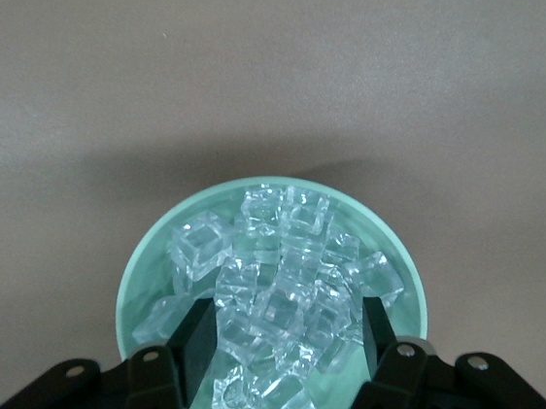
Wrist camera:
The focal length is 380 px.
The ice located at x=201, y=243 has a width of 3 centimeters.
